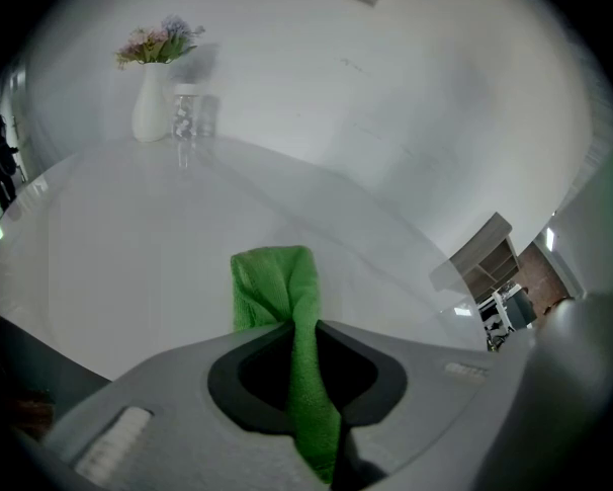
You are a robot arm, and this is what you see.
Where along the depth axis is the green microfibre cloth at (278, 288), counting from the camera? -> The camera is 110 millimetres from the green microfibre cloth at (278, 288).
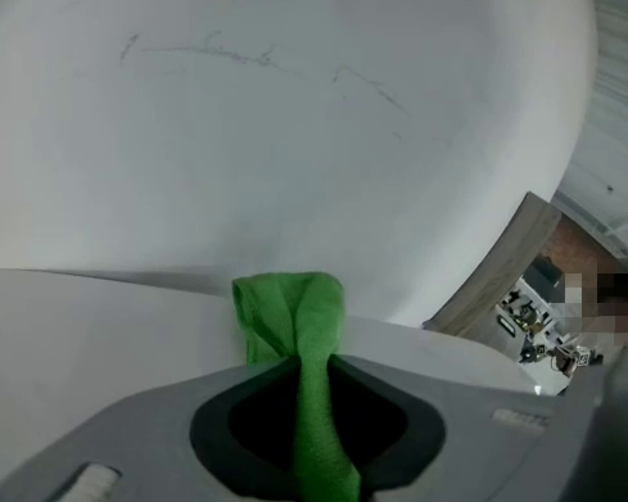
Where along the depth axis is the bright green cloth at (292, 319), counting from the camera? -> The camera is 115 millimetres from the bright green cloth at (292, 319).
